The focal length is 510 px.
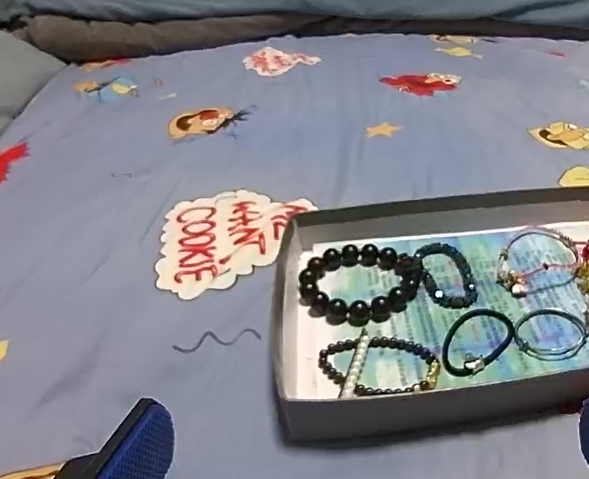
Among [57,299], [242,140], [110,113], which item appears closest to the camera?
[57,299]

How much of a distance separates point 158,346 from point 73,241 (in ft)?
0.594

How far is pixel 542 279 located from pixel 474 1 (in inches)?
37.84

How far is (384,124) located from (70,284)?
42.6 centimetres

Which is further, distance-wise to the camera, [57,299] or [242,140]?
[242,140]

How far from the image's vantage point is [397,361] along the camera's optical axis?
30.4 centimetres

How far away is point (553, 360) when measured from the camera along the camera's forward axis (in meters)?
0.283

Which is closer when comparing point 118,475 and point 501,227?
point 118,475

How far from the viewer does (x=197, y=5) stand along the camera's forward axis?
3.563 ft

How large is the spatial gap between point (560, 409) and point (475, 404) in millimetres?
54

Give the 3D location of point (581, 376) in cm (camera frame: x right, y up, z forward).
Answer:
(15.3, -7.4, 23.8)

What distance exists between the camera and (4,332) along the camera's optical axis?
0.356m

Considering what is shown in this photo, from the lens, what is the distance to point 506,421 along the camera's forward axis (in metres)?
0.251

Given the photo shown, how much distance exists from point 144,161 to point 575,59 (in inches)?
32.89

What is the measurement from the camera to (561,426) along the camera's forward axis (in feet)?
0.785

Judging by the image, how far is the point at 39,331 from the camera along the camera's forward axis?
1.168ft

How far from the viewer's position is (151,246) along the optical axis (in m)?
0.439

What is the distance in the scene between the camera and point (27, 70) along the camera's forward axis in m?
0.958

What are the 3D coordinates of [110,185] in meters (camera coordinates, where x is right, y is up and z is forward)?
(-0.210, 0.061, 0.555)

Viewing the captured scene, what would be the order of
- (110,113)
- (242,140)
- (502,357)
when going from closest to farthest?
(502,357) < (242,140) < (110,113)

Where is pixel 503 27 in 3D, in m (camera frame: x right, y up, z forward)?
(0.476, 0.509, 1.067)

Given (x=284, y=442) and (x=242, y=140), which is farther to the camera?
(x=242, y=140)

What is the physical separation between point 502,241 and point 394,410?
20.3cm
